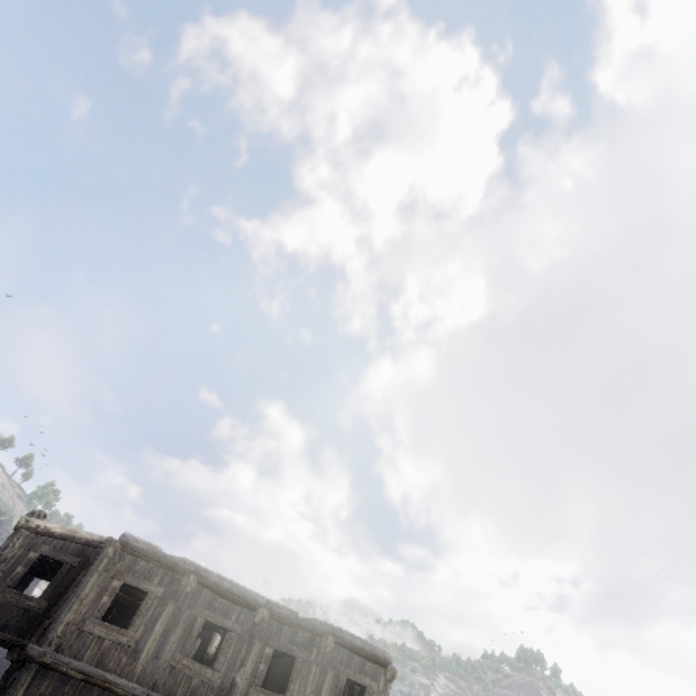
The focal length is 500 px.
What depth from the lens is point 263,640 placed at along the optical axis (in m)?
14.0

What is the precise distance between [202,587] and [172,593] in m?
0.78

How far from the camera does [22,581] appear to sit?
57.9 feet

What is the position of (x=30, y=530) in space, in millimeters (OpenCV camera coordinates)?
(-8905, 5204, 14660)

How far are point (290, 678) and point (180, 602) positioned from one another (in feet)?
11.9

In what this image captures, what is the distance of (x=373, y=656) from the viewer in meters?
15.2

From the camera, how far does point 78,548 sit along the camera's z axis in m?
15.1

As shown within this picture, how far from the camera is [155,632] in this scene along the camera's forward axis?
1299 cm

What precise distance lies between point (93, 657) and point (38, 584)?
32.6m

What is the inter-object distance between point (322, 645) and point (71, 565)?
7.52m

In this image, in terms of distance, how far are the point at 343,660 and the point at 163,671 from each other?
4993 mm

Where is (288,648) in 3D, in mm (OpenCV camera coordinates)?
(-1602, 8396, 14146)

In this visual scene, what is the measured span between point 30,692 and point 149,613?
105 inches

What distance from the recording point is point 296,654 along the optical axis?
1415cm

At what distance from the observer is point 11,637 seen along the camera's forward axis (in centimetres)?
1324

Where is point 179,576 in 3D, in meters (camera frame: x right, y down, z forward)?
(-4.51, 6.21, 13.86)

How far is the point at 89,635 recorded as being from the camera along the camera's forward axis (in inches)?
485

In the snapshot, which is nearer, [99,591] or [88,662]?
[88,662]

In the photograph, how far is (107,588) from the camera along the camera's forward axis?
510 inches
